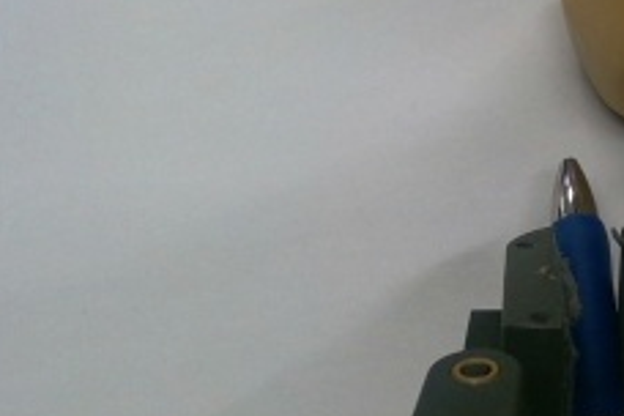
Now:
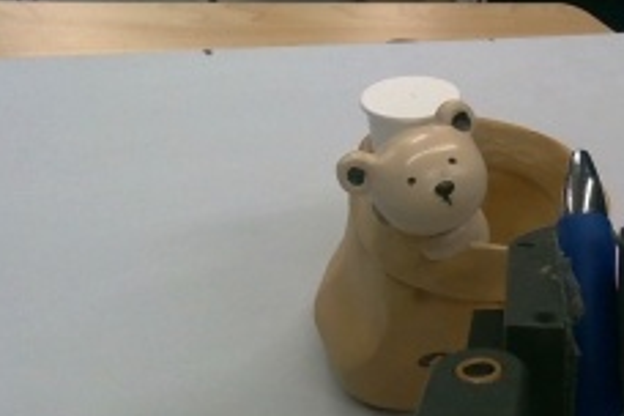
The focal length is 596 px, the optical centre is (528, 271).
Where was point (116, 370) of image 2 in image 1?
[313, 100]
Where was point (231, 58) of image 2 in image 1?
out of view
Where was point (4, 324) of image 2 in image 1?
[181, 50]
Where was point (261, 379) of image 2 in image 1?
[495, 105]
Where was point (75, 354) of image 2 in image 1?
[263, 82]
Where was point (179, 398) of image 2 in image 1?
[394, 131]
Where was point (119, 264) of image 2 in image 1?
out of view
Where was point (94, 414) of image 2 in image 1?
[296, 153]
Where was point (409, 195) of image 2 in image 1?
out of view
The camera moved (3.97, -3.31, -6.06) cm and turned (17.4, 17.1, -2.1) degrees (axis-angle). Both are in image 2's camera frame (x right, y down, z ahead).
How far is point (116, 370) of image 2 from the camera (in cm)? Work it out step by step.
In image 1: (313, 100)
Lens distortion: small
Without the rotation = (313, 100) rotated by (-17.4, -17.1, 2.1) degrees = (100, 262)
Shift in y = 262 - 370 = -108 px
Pixels from centre = 262 - 271 = -9 px
Depth = (focal length * move down - pixels from centre * move ahead) / shift = (596 * (-3.31) - (-9) * (-6.06)) / (-108) = (-1972.76 - 54.54) / (-108) = -2027.3 / (-108) = 18.8 cm
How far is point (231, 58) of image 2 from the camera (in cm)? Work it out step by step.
In image 1: out of view, so can't triangulate
Depth by eye: about 32.4 cm
